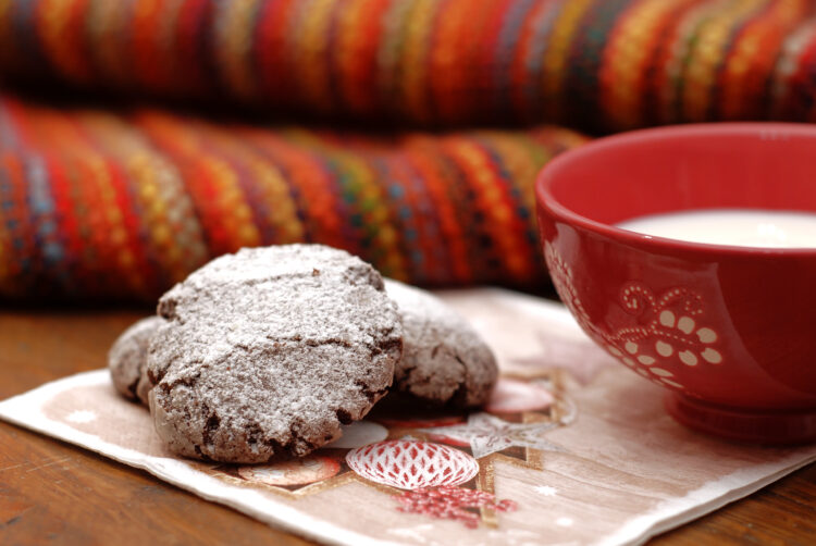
(1) Range to the chocolate crinkle cookie at x=270, y=354, in centimetres?
Solution: 35.2
(2) I need to know which is nearer the camera, the point at x=595, y=365 or the point at x=815, y=262.
Solution: point at x=815, y=262
(3) please estimate depth for the point at x=218, y=309
Answer in centimetres.
Solution: 36.5
(4) How far is the chocolate crinkle cookie at x=270, y=354 to the point at x=595, y=365, in centimetres?
Solution: 11.3
(5) Using depth, how far is the point at x=194, y=299 from the point at x=815, y=262, in centimetres?
Solution: 15.0
(6) Estimate the camera's range to the point at x=194, y=299. Answer in centimetres.
Solution: 37.1
